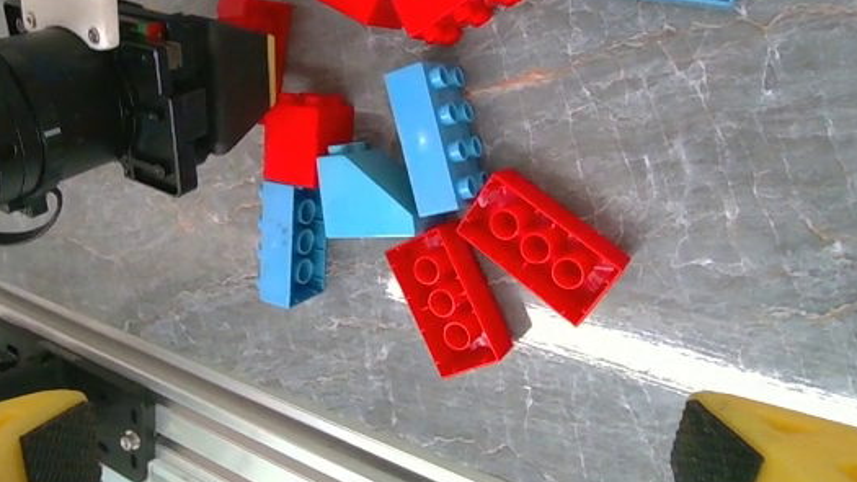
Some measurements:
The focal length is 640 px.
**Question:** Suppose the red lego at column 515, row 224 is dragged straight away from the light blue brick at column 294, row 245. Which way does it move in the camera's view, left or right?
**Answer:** Right.

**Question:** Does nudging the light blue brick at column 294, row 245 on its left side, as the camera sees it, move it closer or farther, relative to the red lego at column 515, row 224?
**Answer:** Closer.

